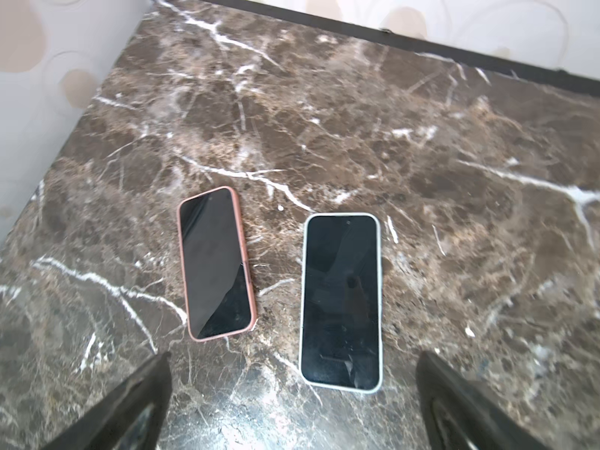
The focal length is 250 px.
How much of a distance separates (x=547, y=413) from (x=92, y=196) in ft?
1.732

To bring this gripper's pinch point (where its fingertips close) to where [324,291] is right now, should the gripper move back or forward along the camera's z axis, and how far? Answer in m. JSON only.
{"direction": "forward", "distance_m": 0.149}

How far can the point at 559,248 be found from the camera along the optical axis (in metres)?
0.223

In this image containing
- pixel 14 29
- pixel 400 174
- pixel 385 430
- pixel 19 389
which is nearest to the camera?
pixel 385 430

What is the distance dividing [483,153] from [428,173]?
0.175 feet

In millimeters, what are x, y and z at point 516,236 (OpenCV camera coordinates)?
(194, 9, 231)

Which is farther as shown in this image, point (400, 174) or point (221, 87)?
point (221, 87)

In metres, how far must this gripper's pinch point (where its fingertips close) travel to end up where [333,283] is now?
0.153

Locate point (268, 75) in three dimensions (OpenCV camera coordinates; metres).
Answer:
(-0.041, -0.182, 0.324)

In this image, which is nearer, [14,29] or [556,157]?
[556,157]

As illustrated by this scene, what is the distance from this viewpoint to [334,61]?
309 millimetres

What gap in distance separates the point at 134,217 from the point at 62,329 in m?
0.153

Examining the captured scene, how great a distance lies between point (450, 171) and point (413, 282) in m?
0.111

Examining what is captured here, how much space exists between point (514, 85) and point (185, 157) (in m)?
0.375

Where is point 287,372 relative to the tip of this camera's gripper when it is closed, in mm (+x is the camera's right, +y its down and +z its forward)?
(-9, 84, 149)

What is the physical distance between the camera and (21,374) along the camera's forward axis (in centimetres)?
30.0

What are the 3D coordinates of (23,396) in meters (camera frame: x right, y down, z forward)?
(-0.332, 0.192, 0.293)

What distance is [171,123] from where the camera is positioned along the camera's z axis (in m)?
0.339

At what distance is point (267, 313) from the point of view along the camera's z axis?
0.260 meters

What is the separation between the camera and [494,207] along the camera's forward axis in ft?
0.786

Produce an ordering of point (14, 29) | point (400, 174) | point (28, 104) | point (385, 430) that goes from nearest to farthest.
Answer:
1. point (385, 430)
2. point (400, 174)
3. point (14, 29)
4. point (28, 104)

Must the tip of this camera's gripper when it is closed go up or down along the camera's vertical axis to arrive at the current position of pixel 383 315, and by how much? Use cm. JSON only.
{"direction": "down", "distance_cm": 2.9}

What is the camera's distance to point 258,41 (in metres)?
0.340

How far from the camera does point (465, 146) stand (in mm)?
257

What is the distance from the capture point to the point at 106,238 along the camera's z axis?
319mm

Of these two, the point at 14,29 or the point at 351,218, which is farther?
the point at 14,29

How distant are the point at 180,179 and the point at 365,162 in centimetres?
22.7
